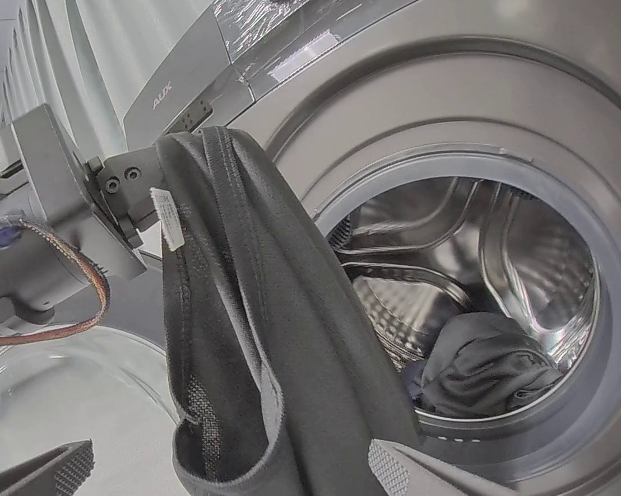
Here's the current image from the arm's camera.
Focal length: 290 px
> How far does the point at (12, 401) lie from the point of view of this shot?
0.159 m
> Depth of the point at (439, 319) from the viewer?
0.537 m
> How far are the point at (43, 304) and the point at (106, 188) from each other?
0.065 m
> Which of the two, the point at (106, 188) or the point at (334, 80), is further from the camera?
The point at (334, 80)
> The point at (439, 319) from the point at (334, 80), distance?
0.466 m
